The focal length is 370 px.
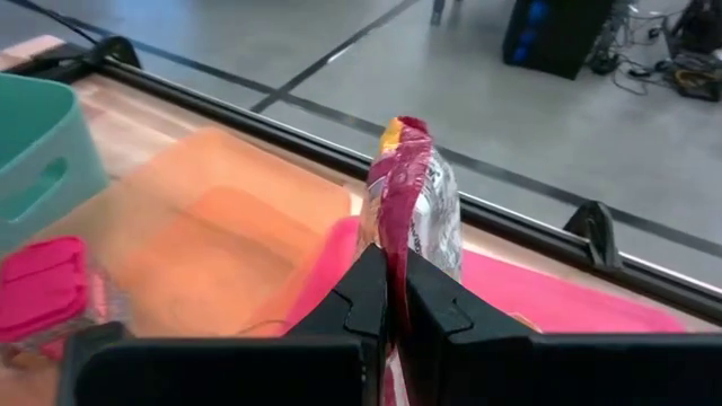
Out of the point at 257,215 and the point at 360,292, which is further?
the point at 257,215

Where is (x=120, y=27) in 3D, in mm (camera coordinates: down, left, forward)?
(-1262, 1751, 2664)

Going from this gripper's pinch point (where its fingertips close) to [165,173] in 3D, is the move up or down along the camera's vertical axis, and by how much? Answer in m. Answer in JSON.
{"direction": "up", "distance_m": 0.045}

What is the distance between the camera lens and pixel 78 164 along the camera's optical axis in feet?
1.00

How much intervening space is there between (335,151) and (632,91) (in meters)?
2.64

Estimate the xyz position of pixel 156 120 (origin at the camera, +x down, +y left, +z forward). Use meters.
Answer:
(-0.107, 0.273, 0.491)

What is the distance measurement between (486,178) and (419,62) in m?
1.09

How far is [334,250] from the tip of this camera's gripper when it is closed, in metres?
0.19

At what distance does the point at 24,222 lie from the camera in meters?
0.27

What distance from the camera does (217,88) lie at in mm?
2137

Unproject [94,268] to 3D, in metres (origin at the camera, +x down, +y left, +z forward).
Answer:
(0.048, 0.184, 0.253)

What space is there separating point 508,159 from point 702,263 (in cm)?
87.0

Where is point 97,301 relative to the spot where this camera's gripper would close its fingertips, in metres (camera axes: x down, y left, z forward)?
(0.048, 0.181, 0.129)

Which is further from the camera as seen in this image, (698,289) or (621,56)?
(621,56)

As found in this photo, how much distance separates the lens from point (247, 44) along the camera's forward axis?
8.302 feet

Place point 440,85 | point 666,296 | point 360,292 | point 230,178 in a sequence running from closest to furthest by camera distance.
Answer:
point 360,292 → point 666,296 → point 230,178 → point 440,85

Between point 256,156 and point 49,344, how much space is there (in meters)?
0.22

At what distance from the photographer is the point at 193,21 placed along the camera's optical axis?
276.3 cm

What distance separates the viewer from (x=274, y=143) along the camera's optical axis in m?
0.46

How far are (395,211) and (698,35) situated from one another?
3.23 m

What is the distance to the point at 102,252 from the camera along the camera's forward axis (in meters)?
0.32

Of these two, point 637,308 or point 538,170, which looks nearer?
point 637,308

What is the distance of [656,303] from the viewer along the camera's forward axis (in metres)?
0.32

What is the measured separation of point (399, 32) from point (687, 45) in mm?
1872

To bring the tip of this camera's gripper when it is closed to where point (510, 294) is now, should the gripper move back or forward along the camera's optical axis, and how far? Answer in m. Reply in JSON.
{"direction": "forward", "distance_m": 0.182}

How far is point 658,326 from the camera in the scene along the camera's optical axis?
11.08 inches

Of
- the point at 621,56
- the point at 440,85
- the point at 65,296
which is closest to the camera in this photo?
the point at 65,296
